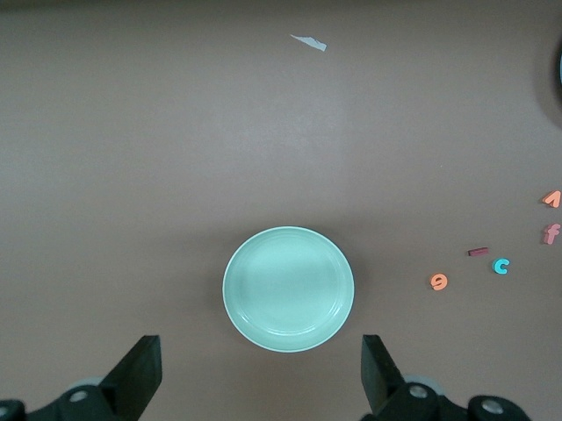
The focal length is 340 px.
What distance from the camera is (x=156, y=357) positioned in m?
0.146

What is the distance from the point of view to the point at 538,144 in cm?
51.0

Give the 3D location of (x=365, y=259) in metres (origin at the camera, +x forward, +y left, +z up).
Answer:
(0.531, -0.128, -0.070)

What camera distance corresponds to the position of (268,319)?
535mm

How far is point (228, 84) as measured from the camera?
1.630 feet

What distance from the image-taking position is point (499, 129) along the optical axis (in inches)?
19.94

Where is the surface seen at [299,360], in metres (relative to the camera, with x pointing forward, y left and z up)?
(0.551, -0.026, -0.239)

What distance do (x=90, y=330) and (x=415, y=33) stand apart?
0.675m

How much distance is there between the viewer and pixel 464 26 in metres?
0.488

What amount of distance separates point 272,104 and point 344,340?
15.19 inches

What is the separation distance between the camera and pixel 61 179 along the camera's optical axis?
0.513 metres

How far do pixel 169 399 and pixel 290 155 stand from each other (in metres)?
0.445

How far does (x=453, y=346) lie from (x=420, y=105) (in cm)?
38.8

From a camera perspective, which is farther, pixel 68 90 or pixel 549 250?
pixel 549 250

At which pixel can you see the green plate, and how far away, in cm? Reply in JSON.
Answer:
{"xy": [288, 289], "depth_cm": 53.1}

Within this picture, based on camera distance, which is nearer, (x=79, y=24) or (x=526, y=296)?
(x=79, y=24)

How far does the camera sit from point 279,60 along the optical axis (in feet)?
1.617
